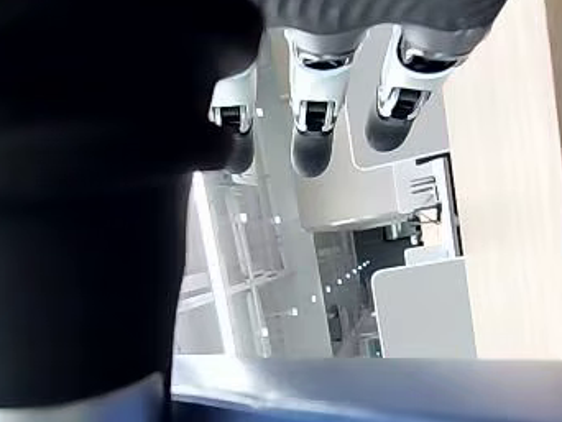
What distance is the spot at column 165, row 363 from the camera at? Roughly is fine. The camera is 0.07 meters from the spot at column 165, row 363.
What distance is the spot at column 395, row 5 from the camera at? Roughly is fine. The camera is 0.09 meters from the spot at column 395, row 5.
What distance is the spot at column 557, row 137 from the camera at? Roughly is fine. The camera is 0.17 meters from the spot at column 557, row 137.
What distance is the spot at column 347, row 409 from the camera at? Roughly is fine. The camera is 0.07 meters from the spot at column 347, row 409.
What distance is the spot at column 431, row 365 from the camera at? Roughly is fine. The camera is 0.11 meters from the spot at column 431, row 365.
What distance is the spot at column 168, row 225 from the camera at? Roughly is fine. The camera is 0.06 meters from the spot at column 168, row 225.
